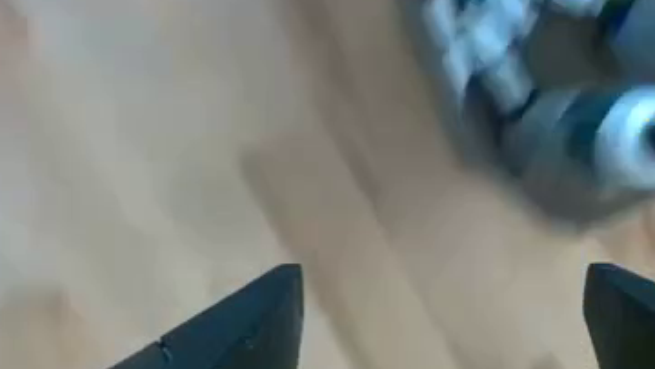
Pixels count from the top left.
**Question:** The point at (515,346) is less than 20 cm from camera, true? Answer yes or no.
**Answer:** no

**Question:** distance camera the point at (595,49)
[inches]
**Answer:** 10.6 in

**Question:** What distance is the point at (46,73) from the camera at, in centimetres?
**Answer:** 25.8 cm

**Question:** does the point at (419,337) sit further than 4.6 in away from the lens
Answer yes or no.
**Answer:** yes

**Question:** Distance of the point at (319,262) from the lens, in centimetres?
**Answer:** 27.0 cm

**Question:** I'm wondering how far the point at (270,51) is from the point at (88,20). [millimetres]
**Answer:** 74 mm

